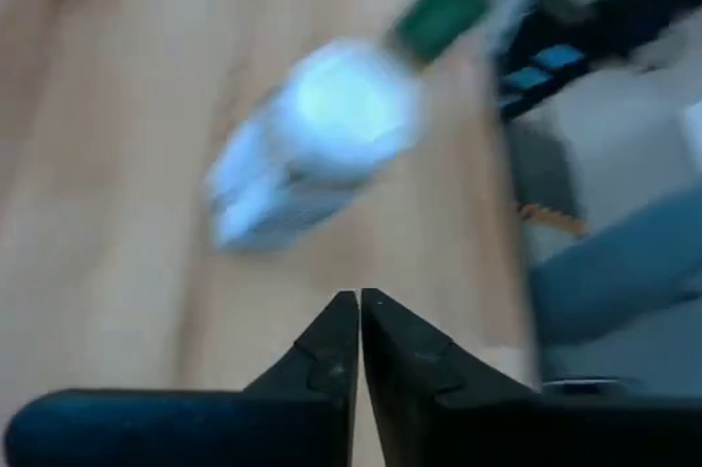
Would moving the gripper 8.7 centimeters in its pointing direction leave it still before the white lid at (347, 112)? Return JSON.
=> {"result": false}
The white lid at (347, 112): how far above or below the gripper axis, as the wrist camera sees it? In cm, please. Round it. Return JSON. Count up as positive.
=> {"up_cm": 4}
